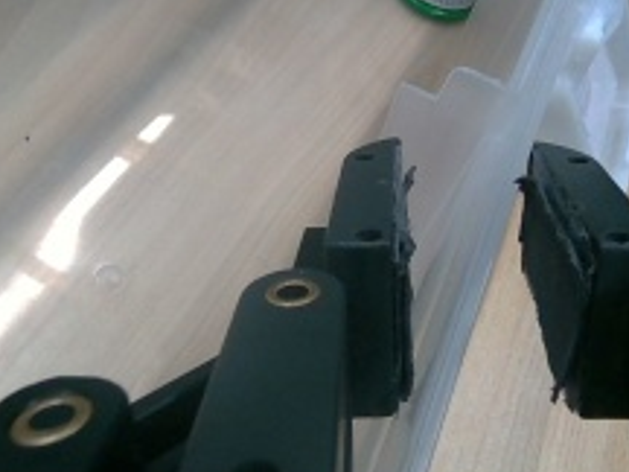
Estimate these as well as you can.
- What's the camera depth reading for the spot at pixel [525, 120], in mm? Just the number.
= 92
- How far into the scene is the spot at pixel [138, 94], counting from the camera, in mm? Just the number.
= 219
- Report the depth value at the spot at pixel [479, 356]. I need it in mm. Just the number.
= 188
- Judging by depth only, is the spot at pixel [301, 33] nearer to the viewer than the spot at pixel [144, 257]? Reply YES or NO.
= NO
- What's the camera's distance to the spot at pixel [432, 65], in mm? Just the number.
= 251
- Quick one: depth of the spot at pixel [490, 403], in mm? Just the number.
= 181
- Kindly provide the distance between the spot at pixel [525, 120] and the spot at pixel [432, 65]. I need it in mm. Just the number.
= 169
